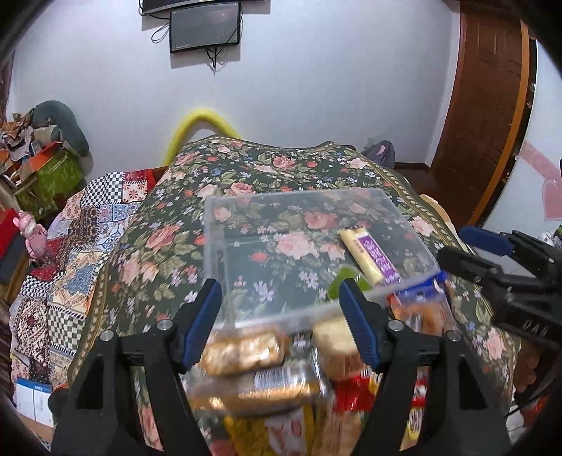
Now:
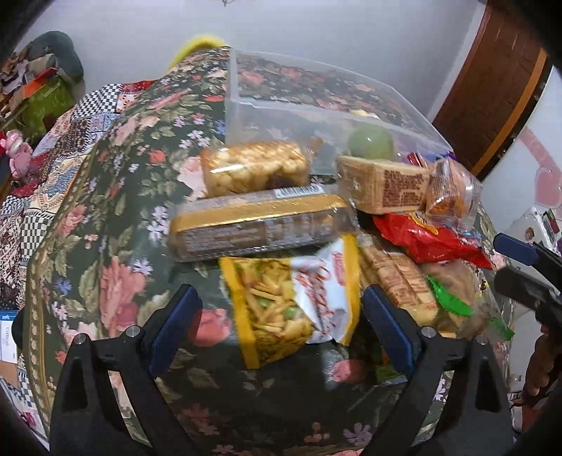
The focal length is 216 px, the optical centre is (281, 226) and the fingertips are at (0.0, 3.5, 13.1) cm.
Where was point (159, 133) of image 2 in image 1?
[160, 293]
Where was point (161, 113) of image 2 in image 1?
[159, 261]
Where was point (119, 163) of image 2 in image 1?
[132, 310]
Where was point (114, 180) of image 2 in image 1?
[132, 325]
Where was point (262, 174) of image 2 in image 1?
[244, 368]
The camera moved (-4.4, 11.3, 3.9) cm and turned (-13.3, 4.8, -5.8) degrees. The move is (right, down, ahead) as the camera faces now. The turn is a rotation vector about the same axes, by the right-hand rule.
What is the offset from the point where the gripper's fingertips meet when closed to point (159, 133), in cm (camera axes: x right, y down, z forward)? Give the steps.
Match in image 1: (160, 293)
Lens distortion: too large to triangulate
Depth ≈ 19.1 cm
Right of the camera ≈ -13.1 cm
Down from the camera ≈ -10.0 cm
Offset = (right, down, depth) - fingertips = (-13.1, -10.0, 19.1) - (0.0, 3.5, 13.1) = (-13.1, -13.5, 6.0) cm
Would closing now pinch that exact spot? no
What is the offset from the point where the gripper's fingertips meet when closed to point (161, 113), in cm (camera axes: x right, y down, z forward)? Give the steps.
Match in image 1: (159, 261)
Lens distortion: too large to triangulate
Depth ≈ 21.7 cm
Right of the camera ≈ -15.3 cm
Down from the camera ≈ -14.4 cm
Offset = (right, down, depth) - fingertips = (-15.3, -14.4, 21.7) - (0.0, 3.5, 13.1) = (-15.3, -17.9, 8.6) cm
Would closing now pinch that exact spot? no
